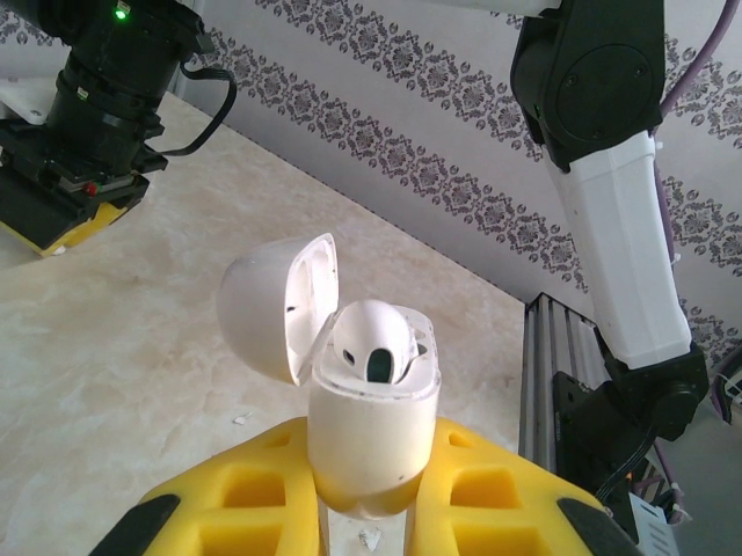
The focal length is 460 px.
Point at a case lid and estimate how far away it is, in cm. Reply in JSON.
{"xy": [276, 298], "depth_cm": 7.7}
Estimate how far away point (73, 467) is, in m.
0.247
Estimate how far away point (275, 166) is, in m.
0.677
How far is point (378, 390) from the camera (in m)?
0.066
